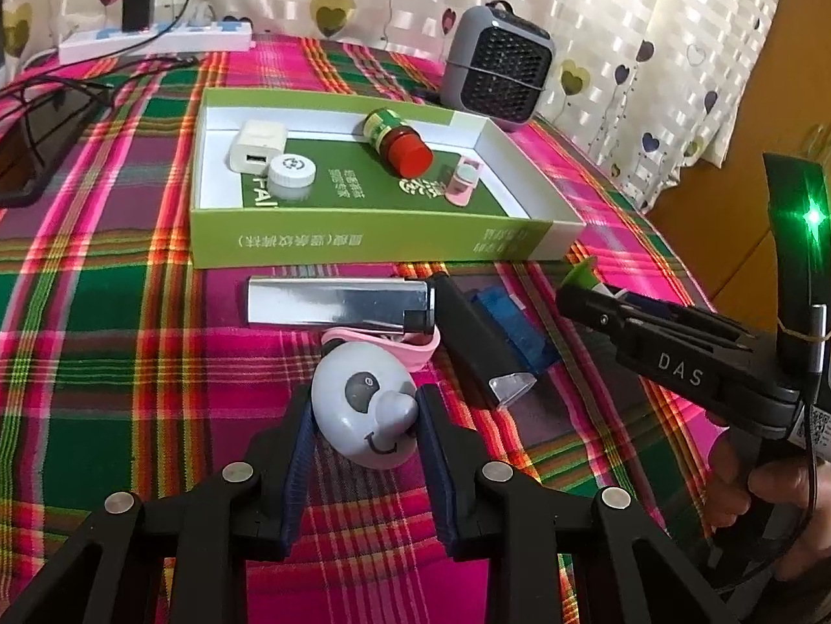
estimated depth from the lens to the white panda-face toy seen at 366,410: 10.8 centimetres
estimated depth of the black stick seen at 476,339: 15.9 centimetres
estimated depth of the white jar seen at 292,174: 21.1 centimetres
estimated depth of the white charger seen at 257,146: 22.1 centimetres
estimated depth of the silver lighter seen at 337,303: 15.7 centimetres
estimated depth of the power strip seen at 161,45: 36.6 centimetres
